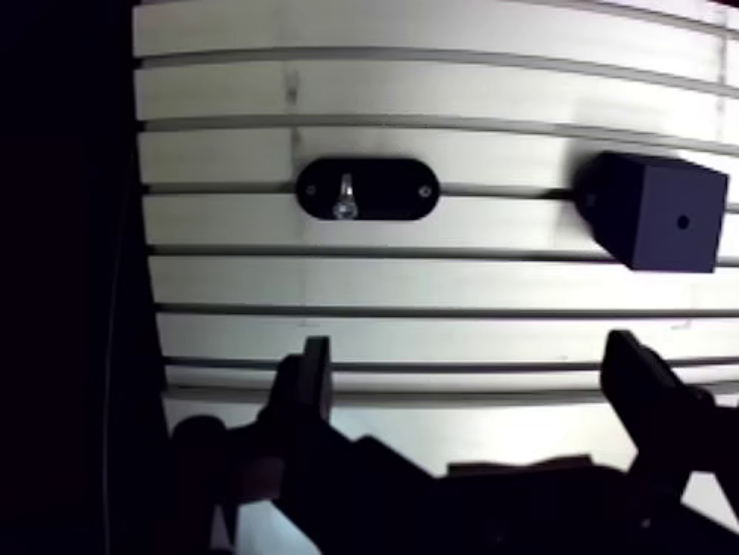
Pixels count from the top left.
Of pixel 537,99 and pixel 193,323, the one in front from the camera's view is pixel 537,99.
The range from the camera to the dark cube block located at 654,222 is 351 mm.
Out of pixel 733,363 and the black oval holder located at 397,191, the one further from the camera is pixel 733,363.
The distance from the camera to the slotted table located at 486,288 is 444 mm.
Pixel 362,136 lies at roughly 404 mm from the camera.
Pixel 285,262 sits 437 mm from the camera.
